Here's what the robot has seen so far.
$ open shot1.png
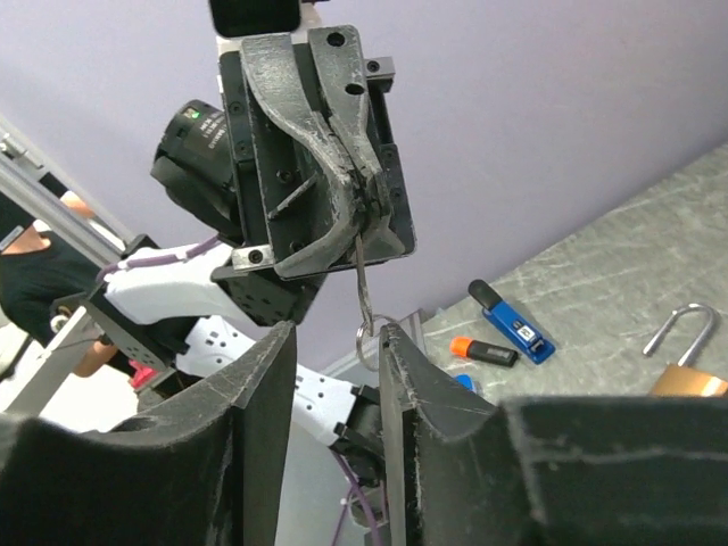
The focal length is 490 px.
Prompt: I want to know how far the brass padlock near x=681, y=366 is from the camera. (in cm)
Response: 49.2 cm

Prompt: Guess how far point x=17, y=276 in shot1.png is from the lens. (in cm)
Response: 137.1 cm

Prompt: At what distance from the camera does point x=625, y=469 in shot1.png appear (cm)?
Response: 3.1 cm

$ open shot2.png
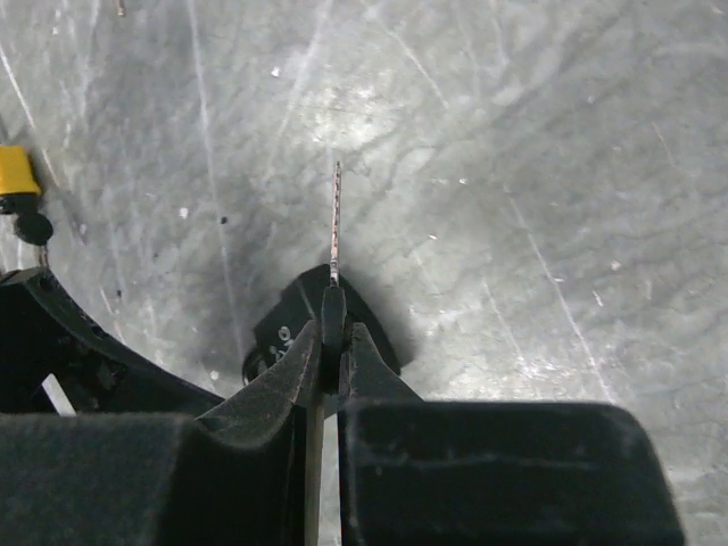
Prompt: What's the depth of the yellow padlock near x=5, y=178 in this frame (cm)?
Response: 32.4 cm

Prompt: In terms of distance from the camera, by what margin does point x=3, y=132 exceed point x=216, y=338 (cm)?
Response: 8.3 cm

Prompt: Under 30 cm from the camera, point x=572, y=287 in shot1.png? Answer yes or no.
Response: no

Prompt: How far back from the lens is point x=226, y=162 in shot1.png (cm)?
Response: 28.0 cm

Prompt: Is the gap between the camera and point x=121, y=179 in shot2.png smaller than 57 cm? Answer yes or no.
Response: yes

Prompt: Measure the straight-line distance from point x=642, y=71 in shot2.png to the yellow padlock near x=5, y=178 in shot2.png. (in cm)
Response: 36.9 cm

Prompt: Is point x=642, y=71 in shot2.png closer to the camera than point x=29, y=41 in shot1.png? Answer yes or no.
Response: yes

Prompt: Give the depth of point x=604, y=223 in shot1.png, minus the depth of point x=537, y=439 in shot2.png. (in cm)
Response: 68.7 cm

